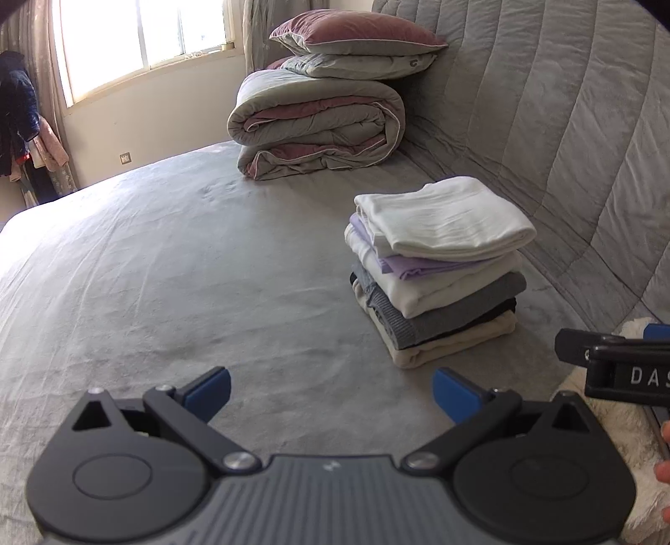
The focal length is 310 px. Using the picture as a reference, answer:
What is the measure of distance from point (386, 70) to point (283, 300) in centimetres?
73.5

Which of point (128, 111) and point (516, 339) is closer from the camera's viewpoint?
point (516, 339)

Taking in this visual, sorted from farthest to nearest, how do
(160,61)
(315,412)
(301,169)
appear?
(160,61), (301,169), (315,412)

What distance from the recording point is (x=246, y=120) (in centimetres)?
73.9

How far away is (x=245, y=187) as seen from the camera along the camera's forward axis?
2.741 feet

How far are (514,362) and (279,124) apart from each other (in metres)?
0.795

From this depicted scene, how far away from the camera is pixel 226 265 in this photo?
22.98 inches

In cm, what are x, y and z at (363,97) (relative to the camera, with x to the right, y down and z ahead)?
(9.2, -56.4, 76.2)

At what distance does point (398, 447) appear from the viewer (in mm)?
328

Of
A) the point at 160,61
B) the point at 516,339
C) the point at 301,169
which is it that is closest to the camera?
the point at 516,339

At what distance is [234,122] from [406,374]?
2.497ft

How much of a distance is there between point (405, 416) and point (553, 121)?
0.598 meters

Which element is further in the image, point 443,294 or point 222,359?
point 222,359

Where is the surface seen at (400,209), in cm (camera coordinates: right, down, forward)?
(8.1, -10.0, 34.8)

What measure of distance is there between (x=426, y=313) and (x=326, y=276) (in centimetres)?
23.1

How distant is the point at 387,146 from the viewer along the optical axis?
2.733 ft

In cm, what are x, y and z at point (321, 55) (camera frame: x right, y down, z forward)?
(-2.6, -68.0, 70.1)

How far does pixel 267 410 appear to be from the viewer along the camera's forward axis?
371 millimetres

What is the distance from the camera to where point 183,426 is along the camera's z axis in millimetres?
69

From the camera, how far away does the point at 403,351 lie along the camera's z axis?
1.235 ft

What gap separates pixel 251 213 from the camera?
0.722 meters

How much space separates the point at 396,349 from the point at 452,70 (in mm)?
799

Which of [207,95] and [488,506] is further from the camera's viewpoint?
[207,95]
